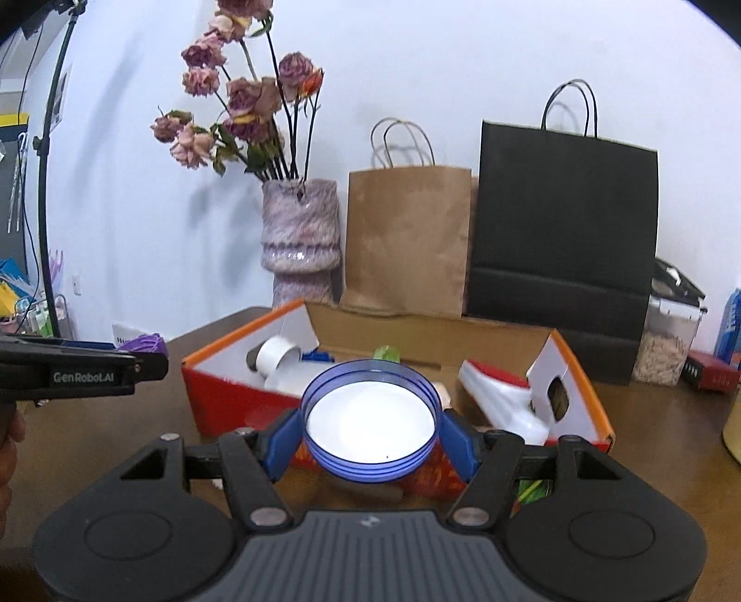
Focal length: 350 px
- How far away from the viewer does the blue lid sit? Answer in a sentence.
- The blue lid appears at a camera distance of 6.4 inches.
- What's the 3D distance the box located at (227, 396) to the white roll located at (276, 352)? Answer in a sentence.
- distance from the box located at (227, 396) to the white roll located at (276, 352) is roughly 3.6 inches
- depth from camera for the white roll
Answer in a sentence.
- From the viewpoint of this photo, the white roll is 12.8 inches away.
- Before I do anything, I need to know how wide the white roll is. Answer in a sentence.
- The white roll is roughly 1.7 inches across.
